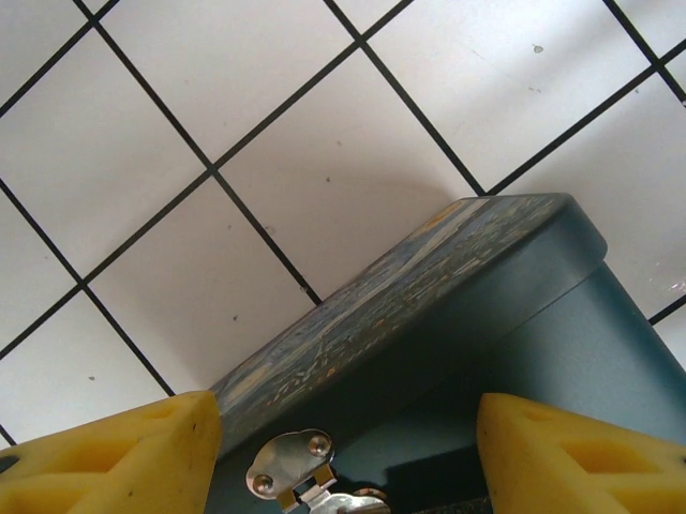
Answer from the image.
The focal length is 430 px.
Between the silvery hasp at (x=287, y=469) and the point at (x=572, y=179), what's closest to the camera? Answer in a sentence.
Depth-wise, of the silvery hasp at (x=287, y=469) and the point at (x=572, y=179), the nearer is the silvery hasp at (x=287, y=469).

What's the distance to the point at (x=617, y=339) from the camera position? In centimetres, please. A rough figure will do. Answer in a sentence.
The z-distance from the camera to the point at (x=617, y=339) is 9 centimetres.

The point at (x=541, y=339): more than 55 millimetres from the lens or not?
yes

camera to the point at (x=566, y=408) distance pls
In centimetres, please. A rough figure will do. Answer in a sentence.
The point at (x=566, y=408) has a depth from the camera of 9 centimetres.

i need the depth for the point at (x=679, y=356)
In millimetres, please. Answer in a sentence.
The distance between the lens and the point at (x=679, y=356) is 211 millimetres.

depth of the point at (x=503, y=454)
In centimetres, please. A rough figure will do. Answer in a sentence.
Along the camera's viewing axis, the point at (x=503, y=454) is 8 centimetres out.

